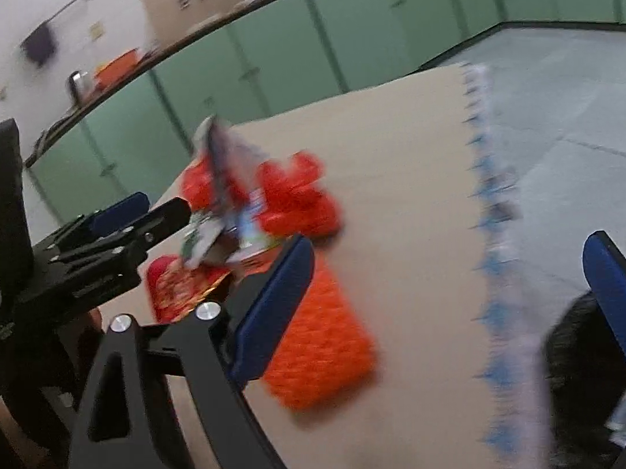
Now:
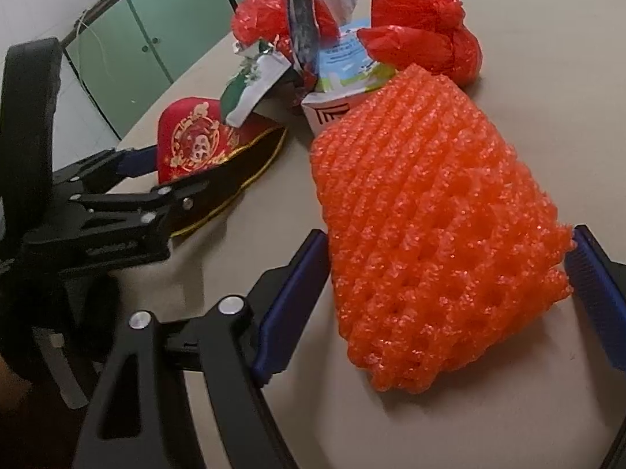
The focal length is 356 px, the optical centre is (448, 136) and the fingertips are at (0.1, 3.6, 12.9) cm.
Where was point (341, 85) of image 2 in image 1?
[254, 242]
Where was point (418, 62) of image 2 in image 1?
[291, 232]
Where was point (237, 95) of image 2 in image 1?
[191, 249]
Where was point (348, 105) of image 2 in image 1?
[256, 264]
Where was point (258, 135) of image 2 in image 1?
[217, 280]
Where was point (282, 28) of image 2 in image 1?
[213, 200]
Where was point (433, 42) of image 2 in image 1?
[298, 217]
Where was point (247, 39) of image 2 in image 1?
[193, 205]
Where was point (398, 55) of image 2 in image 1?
[279, 229]
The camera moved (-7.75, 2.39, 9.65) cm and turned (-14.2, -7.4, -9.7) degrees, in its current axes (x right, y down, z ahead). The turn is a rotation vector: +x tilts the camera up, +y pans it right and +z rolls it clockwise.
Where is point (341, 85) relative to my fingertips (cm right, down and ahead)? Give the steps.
Same point in image 1: (254, 242)
Lens distortion: too large to triangulate
Depth ≈ 16.7 cm
Right of the camera ≈ -5.3 cm
Down from the camera ≈ -2.5 cm
Offset = (right, down, depth) - fingertips = (-5.3, -2.5, 16.7) - (0.1, 3.6, 12.9) = (-5.4, -6.1, 3.8) cm
Between the fingers? no
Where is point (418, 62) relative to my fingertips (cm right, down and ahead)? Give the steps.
Same point in image 1: (291, 232)
Lens distortion: too large to triangulate
Depth ≈ 16.1 cm
Right of the camera ≈ -1.4 cm
Down from the camera ≈ -3.5 cm
Offset = (right, down, depth) - fingertips = (-1.4, -3.5, 16.1) - (0.1, 3.6, 12.9) = (-1.5, -7.1, 3.2) cm
Between the fingers? no
